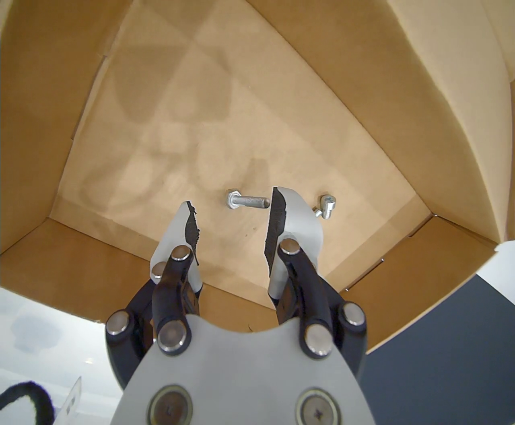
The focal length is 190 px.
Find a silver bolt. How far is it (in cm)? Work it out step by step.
Pixel: (328, 201)
Endpoints: (328, 194), (328, 219)
Span in the image = 219 - 194 = 25 px
Physical span ≈ 2.2 cm
Distance from the camera = focal length * physical span / span in the image = 190 * 2.2 / 25 = 16.7 cm
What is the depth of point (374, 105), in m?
0.12
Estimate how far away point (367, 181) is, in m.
0.17
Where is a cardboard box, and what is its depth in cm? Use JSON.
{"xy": [134, 110], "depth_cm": 12.3}
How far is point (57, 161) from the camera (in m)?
0.12
